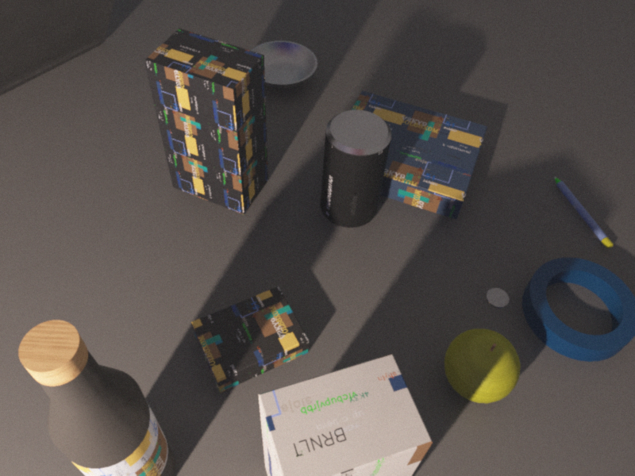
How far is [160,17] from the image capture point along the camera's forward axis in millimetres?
885

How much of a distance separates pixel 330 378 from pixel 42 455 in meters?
0.284

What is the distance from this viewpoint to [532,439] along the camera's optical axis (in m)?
0.512

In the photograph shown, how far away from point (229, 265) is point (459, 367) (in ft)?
0.850

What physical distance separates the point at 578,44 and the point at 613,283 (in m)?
0.475

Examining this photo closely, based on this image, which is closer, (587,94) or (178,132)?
(178,132)

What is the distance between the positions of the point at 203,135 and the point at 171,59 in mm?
79

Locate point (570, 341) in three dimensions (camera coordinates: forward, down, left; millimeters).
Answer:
(547, 99, -242)

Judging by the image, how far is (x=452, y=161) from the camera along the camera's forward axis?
67.4 cm

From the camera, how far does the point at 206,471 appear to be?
1.584ft

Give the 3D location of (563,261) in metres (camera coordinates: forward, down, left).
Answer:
(0.605, 0.025, -0.260)

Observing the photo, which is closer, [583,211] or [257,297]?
[257,297]

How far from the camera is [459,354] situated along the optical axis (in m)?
0.503

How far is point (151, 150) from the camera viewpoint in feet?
2.330

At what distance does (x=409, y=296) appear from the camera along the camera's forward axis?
59.8 centimetres

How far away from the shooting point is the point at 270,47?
820 mm

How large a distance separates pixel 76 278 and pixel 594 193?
0.607 m

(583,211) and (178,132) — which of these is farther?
(583,211)

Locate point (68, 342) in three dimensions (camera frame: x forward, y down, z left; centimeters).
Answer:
(29.9, 5.5, 13.0)

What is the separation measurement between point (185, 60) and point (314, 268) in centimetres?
24.6

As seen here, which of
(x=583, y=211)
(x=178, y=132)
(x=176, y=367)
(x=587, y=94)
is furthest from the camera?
(x=587, y=94)

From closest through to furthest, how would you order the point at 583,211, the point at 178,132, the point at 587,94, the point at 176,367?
the point at 176,367, the point at 178,132, the point at 583,211, the point at 587,94

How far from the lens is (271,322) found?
0.540 m
